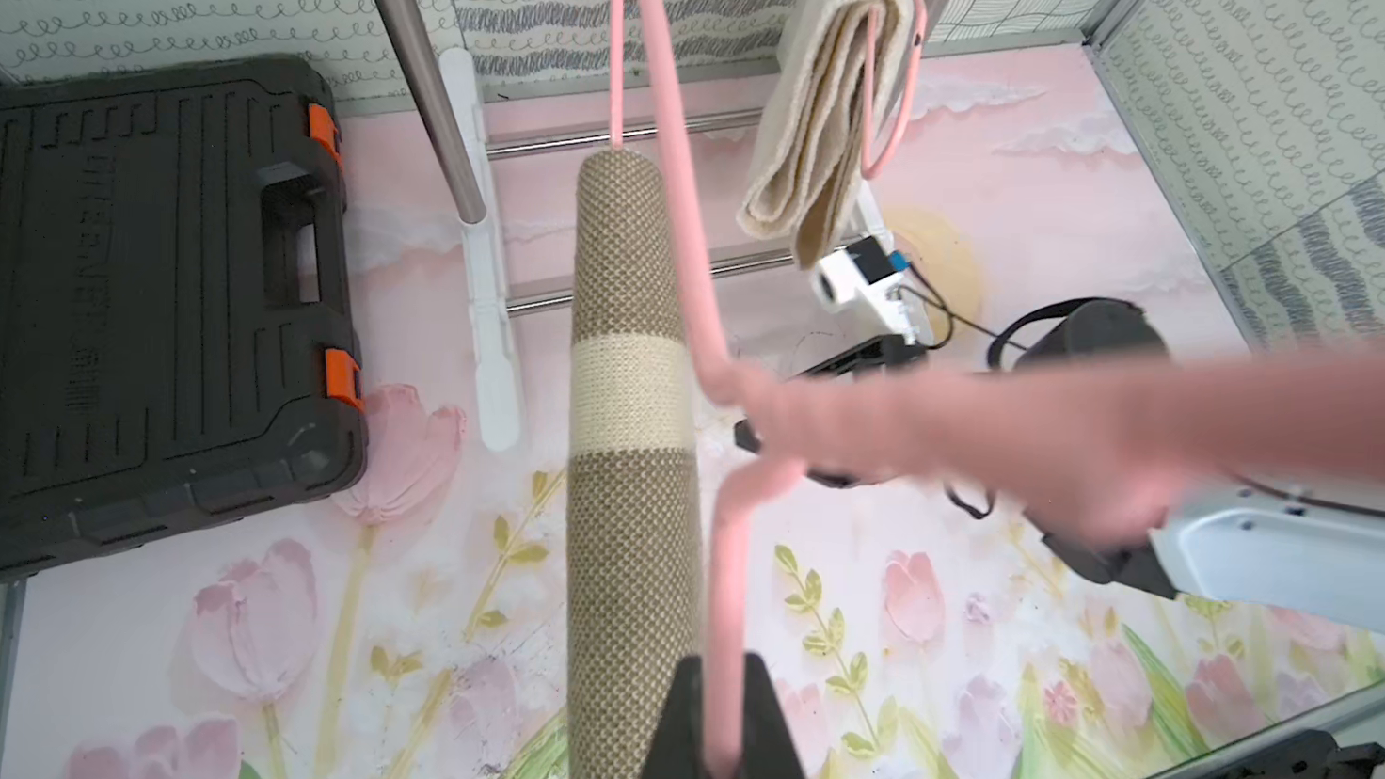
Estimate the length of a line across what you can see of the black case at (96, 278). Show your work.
Physical size ≈ 37.0 cm
Opposite edges: (77, 78), (122, 550)
Apparent size = √((122 − 77)² + (550 − 78)²) = 474 px
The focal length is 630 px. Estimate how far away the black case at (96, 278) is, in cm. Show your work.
Depth = focal length × physical size ÷ apparent size = 630 × 37.0 ÷ 474 = 49.2 cm
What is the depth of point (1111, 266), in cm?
69.3
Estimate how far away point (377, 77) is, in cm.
62.7
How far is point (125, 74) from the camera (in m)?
0.537
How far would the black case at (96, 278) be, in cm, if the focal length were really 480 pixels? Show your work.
Depth = focal length × physical size ÷ apparent size = 480 × 37.0 ÷ 474 = 37.5 cm
